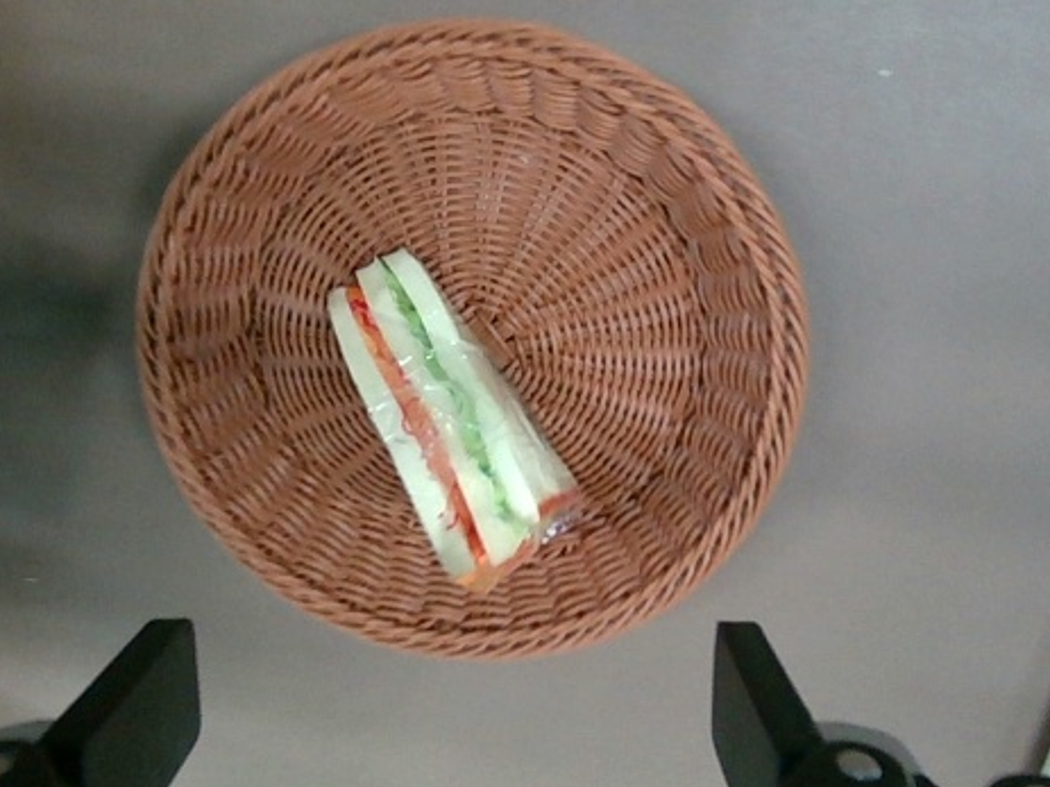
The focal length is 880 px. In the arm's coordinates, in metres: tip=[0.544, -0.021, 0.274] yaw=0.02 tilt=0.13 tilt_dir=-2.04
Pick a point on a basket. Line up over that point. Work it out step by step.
Basket: pixel (656, 230)
Where the gripper would land: (531, 312)
Offset right in the image ~ 0.058 m
Offset up in the image ~ 0.038 m
Image right, in the arm's axes = (cos(yaw), sin(yaw)) = (cos(0.02), sin(0.02)) = (1.000, 0.020)
Image up, in the arm's axes = (-sin(yaw), cos(yaw)) = (-0.020, 1.000)
Move = offset right * image right + offset up * image up = 0.058 * (1.000, 0.020) + 0.038 * (-0.020, 1.000) = (0.057, 0.039) m
Target = tip + move = (0.544, -0.021) + (0.057, 0.039) = (0.601, 0.018) m
Distance to move = sqrt(0.057**2 + 0.039**2) = 0.069 m
Lined up before moving (within 0.02 m)? 0.069 >= 0.02, so no
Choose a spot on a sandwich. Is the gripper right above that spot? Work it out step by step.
Sandwich: pixel (450, 422)
Where the gripper would land: (531, 312)
Offset right in the image ~ -0.029 m
Offset up in the image ~ -0.027 m
Image right, in the arm's axes = (cos(yaw), sin(yaw)) = (cos(0.02), sin(0.02)) = (1.000, 0.020)
Image up, in the arm's axes = (-sin(yaw), cos(yaw)) = (-0.020, 1.000)
Move = offset right * image right + offset up * image up = -0.029 * (1.000, 0.020) + (-0.027) * (-0.020, 1.000) = (-0.028, -0.028) m
Target = tip + move = (0.544, -0.021) + (-0.028, -0.028) = (0.516, -0.049) m
Distance to move = sqrt((-0.028)**2 + (-0.028)**2) = 0.040 m
Lined up (within 0.02 m)? 0.040 >= 0.02, so no
